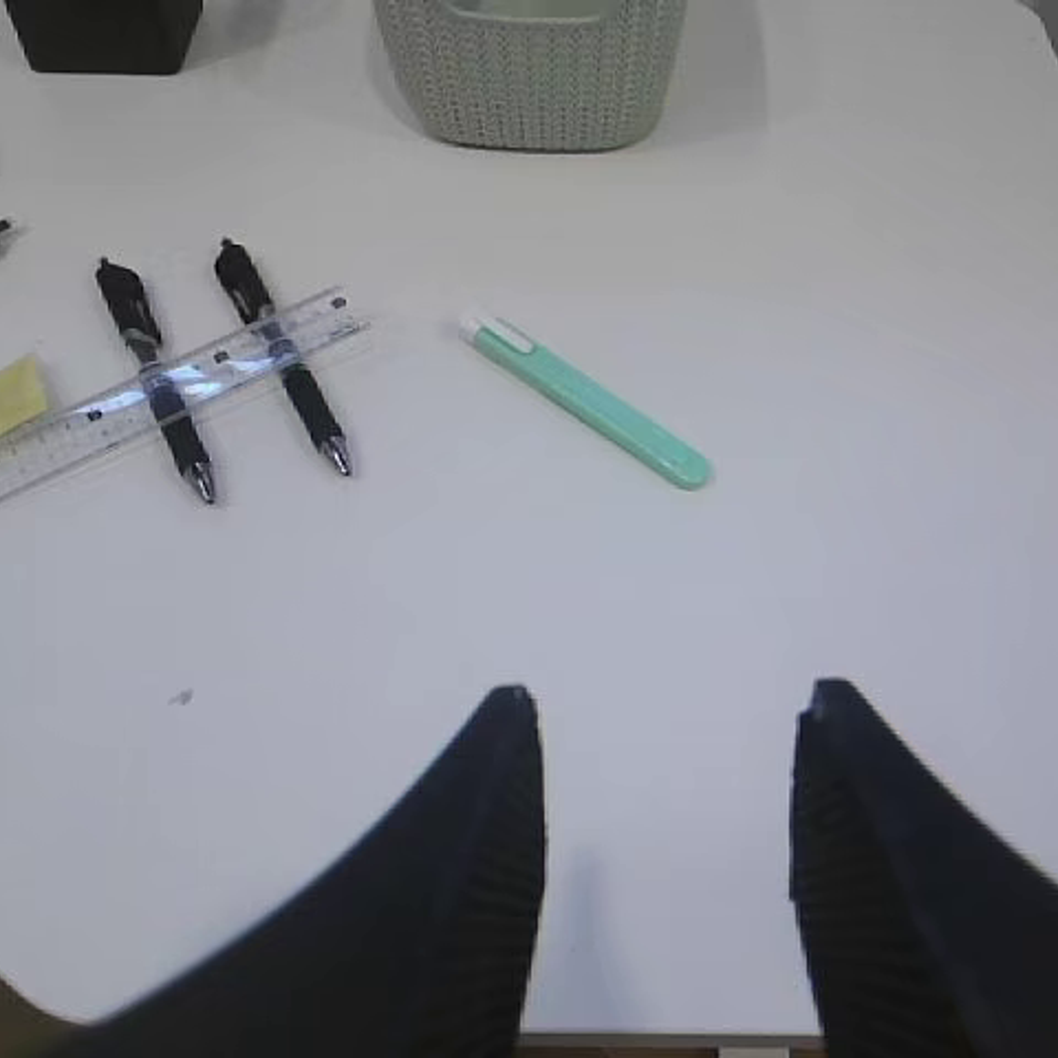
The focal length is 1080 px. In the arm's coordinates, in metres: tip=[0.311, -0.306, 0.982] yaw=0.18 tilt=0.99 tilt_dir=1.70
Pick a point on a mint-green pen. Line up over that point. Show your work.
Mint-green pen: pixel (490, 336)
Where the gripper would land: (597, 991)
Error right in the image ≈ -0.048 m
Error up in the image ≈ 0.251 m
Image right, in the arm's axes = (cos(yaw), sin(yaw)) = (cos(0.18), sin(0.18)) = (0.984, 0.179)
Image up, in the arm's axes = (-sin(yaw), cos(yaw)) = (-0.179, 0.984)
Move = error right · image right + error up · image up = -0.048 · (0.984, 0.179) + 0.251 · (-0.179, 0.984) = (-0.092, 0.238) m
Target = tip + move = (0.311, -0.306) + (-0.092, 0.238) = (0.219, -0.068) m
Length of the move = √((-0.092)² + 0.238²) = 0.255 m
Lined up already (within 0.02 m)? 0.255 ≥ 0.02, so no
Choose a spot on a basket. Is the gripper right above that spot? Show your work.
Basket: pixel (521, 76)
Where the gripper would land: (597, 991)
Error right in the image ≈ -0.042 m
Error up in the image ≈ 0.387 m
Image right, in the arm's axes = (cos(yaw), sin(yaw)) = (cos(0.18), sin(0.18)) = (0.984, 0.179)
Image up, in the arm's axes = (-sin(yaw), cos(yaw)) = (-0.179, 0.984)
Move = error right · image right + error up · image up = -0.042 · (0.984, 0.179) + 0.387 · (-0.179, 0.984) = (-0.111, 0.373) m
Target = tip + move = (0.311, -0.306) + (-0.111, 0.373) = (0.200, 0.067) m
Length of the move = √((-0.111)² + 0.373²) = 0.389 m
Lined up (within 0.02 m)? 0.389 ≥ 0.02, so no
